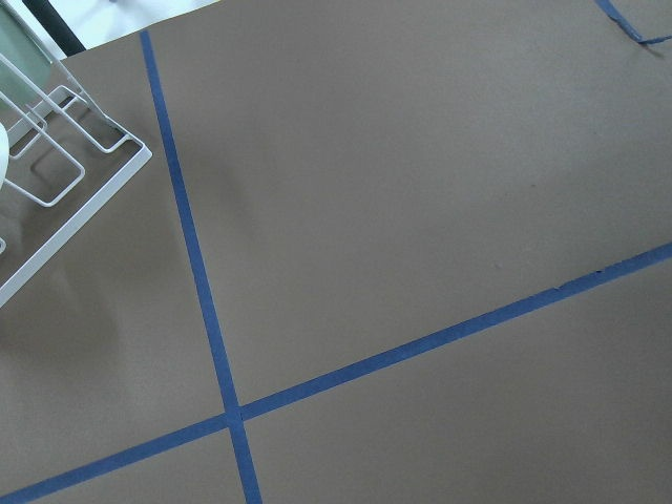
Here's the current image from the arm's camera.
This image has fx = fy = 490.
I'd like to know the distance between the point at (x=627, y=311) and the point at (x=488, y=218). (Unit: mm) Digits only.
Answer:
109
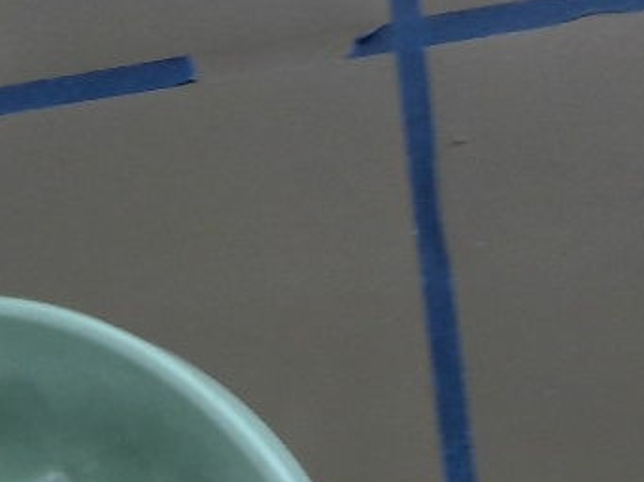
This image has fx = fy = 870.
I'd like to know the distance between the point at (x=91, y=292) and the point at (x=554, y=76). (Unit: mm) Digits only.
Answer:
166
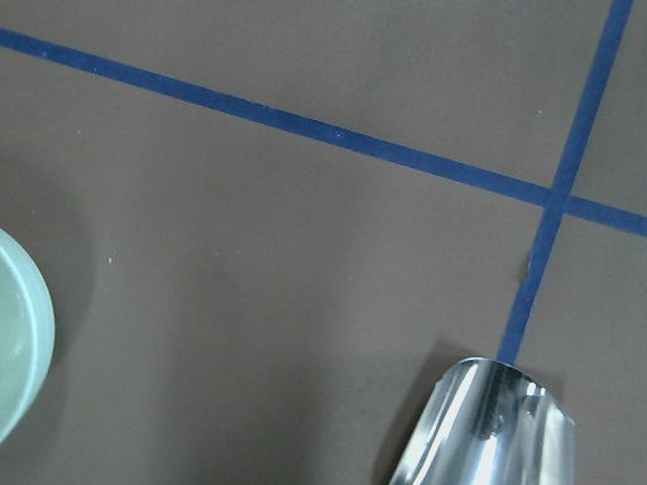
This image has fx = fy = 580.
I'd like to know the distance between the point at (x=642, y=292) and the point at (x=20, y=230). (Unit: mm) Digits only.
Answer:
337
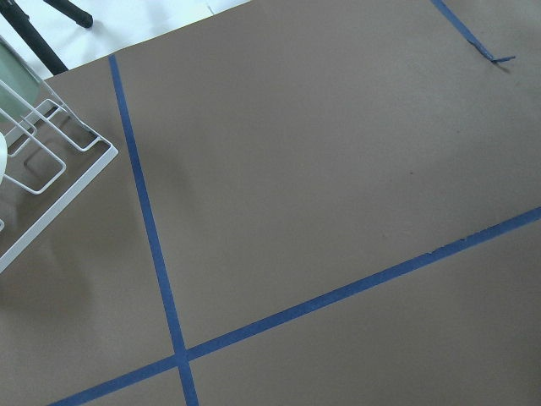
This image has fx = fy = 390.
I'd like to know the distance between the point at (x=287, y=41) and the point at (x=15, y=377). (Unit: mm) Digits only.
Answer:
454
